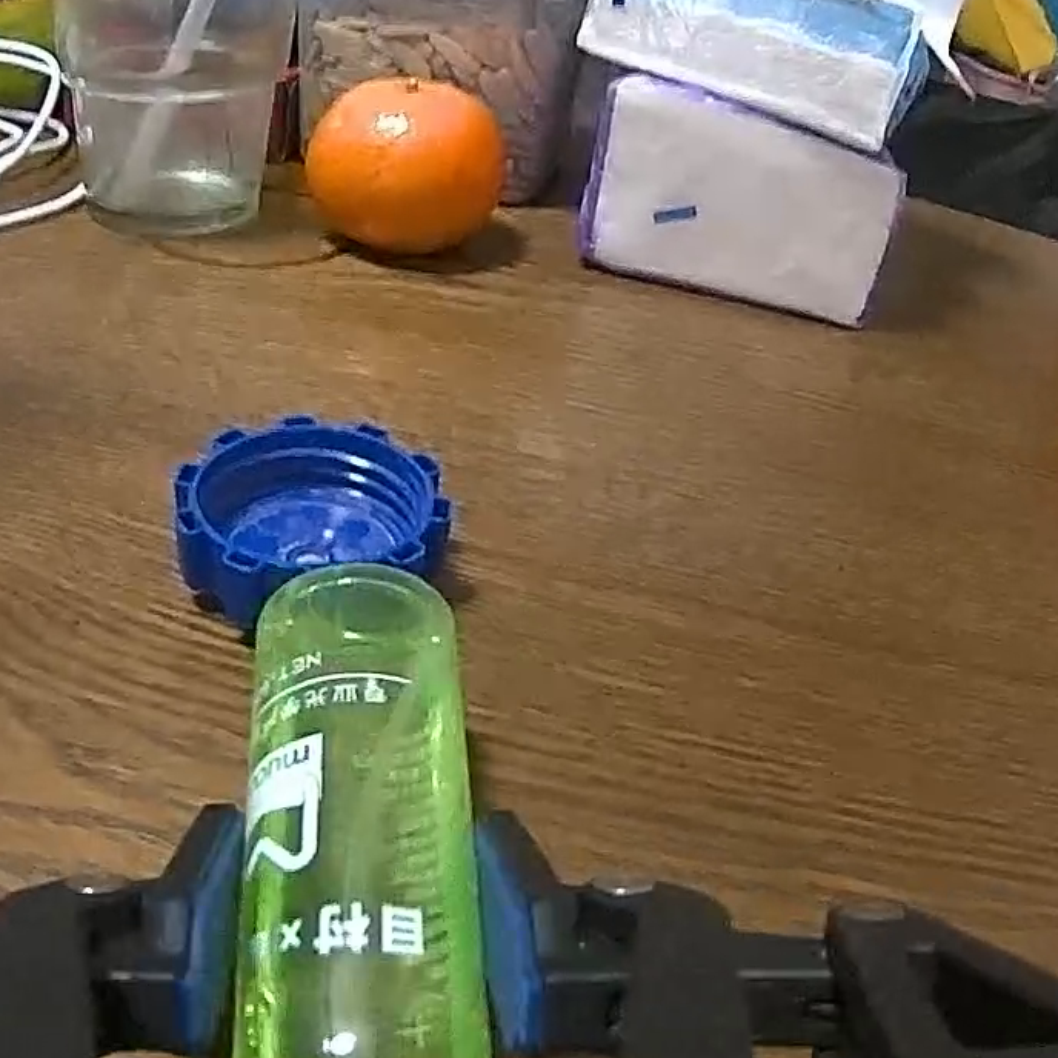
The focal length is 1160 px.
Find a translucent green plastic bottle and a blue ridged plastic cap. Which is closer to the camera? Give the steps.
Translucent green plastic bottle: pixel (360, 883), depth ≈ 12.8 cm
Blue ridged plastic cap: pixel (314, 520), depth ≈ 22.9 cm
Depths: 12.8 < 22.9
Closer to the camera: translucent green plastic bottle
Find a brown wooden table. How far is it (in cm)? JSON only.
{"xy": [755, 512], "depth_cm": 26.4}
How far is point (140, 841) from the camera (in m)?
0.179
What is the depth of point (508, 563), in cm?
24.2
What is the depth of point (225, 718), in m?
0.201
